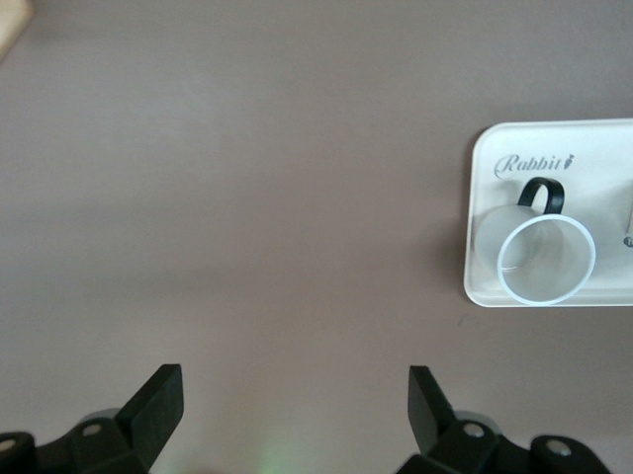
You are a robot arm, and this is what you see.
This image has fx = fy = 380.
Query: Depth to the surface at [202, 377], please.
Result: 0.541 m
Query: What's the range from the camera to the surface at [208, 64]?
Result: 0.431 m
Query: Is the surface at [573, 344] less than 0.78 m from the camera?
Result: Yes
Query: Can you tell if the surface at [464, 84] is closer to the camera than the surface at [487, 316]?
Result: Yes
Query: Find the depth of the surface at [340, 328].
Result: 0.509 m
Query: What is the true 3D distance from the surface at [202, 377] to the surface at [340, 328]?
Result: 0.212 m
